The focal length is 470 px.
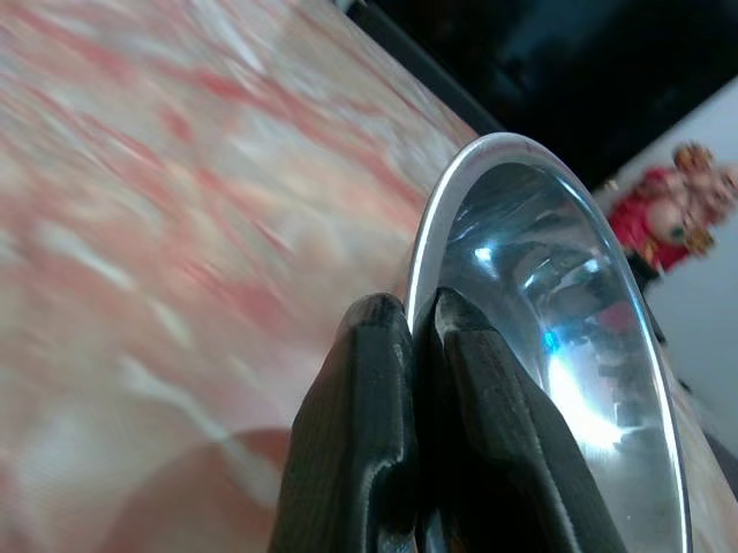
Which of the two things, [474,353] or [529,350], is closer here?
[474,353]

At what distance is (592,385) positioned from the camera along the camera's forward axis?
20.7 cm

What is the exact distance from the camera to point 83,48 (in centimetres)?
26.1

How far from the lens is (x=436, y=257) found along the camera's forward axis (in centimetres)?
10.0

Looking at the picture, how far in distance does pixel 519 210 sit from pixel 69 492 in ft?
0.553

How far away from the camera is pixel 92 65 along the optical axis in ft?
0.843

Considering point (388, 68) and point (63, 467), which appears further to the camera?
point (388, 68)

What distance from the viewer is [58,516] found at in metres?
0.126

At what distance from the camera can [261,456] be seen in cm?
17.5

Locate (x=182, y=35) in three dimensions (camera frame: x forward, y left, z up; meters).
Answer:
(0.346, 0.143, 0.183)

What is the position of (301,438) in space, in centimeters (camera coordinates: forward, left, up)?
(6.6, 1.0, -2.2)

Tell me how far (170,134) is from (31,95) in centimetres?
6.4

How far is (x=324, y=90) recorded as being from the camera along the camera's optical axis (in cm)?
45.2

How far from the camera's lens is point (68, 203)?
0.626ft

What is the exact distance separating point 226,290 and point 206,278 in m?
0.010

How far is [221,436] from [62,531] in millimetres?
54

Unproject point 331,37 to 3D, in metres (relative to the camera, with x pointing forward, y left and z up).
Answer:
(0.574, 0.052, 0.299)

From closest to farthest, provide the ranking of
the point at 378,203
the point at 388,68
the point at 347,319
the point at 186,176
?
the point at 347,319 < the point at 186,176 < the point at 378,203 < the point at 388,68

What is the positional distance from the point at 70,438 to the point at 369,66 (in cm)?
56.8

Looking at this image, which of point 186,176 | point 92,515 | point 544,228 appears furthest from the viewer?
point 186,176

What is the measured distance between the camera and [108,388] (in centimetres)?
15.5

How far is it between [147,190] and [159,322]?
0.075 metres

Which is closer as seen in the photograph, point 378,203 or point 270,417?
point 270,417
